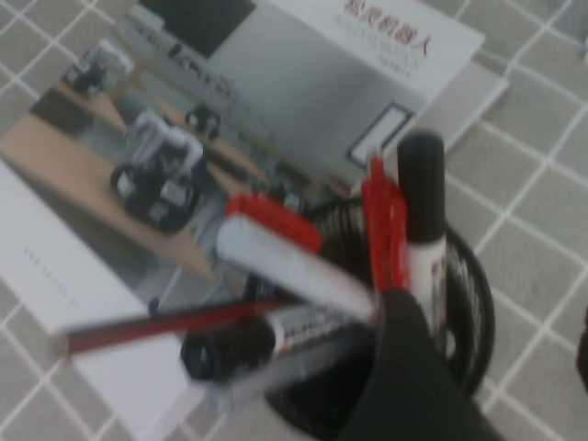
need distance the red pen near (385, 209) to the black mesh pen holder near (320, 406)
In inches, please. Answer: roughly 3.2 in
